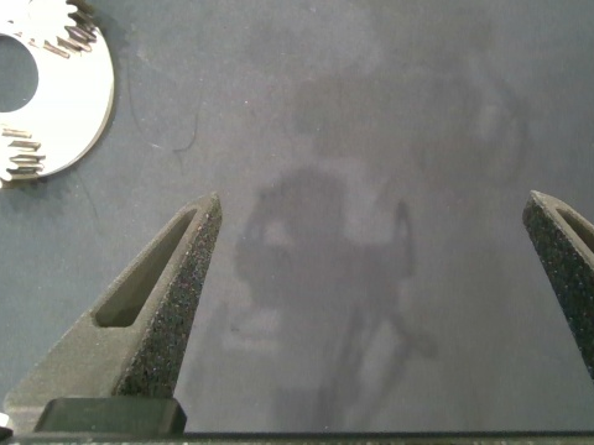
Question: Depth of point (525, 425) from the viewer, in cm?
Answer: Around 30.8 centimeters.

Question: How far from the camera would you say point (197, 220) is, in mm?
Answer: Around 112 millimeters.

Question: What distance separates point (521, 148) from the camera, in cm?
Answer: Somewhere near 28.3 centimeters.

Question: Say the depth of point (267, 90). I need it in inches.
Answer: Depth: 11.2 inches.

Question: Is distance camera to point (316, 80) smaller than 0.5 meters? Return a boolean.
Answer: true

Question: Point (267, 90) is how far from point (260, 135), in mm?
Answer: Close to 31 millimeters.

